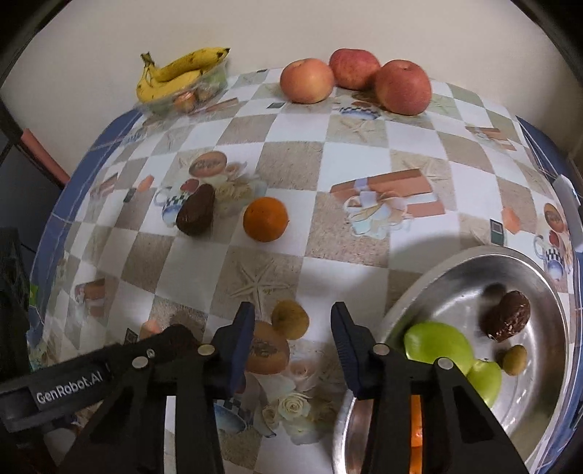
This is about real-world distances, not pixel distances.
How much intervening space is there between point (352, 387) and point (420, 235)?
5.45 inches

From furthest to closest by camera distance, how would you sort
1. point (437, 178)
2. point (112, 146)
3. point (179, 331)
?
1. point (112, 146)
2. point (437, 178)
3. point (179, 331)

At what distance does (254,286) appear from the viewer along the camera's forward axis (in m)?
0.17

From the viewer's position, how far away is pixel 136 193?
0.25 metres

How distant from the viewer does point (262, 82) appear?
313mm

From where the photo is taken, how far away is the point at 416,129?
0.20m

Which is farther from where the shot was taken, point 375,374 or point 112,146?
point 112,146

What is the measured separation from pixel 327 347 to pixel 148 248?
0.666 feet

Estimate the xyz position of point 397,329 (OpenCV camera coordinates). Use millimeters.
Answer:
(64, 47, 118)

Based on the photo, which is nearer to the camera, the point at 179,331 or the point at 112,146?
the point at 179,331

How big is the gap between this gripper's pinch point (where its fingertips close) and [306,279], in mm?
42

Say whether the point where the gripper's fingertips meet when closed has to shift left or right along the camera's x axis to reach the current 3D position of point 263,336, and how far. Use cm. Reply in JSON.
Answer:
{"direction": "left", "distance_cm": 2.1}

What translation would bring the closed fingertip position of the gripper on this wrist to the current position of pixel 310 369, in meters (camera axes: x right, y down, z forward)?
(0.013, 0.047, 0.011)

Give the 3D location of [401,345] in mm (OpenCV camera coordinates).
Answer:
(75, 64, 128)

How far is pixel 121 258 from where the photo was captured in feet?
0.69

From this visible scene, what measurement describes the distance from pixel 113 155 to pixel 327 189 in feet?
1.47

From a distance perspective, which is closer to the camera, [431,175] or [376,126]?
[431,175]

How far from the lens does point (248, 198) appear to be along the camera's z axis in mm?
205

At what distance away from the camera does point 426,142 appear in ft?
0.63

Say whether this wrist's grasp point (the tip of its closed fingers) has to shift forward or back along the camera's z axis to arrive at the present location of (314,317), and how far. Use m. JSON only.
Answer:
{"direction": "forward", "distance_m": 0.026}

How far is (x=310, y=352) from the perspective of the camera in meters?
0.14

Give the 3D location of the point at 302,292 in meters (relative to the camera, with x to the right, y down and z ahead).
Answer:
(0.009, 0.031, 0.164)

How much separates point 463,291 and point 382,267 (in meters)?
0.07

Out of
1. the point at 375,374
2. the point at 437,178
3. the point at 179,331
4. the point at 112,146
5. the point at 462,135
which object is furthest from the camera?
the point at 112,146

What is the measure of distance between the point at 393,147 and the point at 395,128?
4.0 cm

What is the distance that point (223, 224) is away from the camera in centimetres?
20.0

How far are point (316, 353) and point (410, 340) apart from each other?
0.212 feet
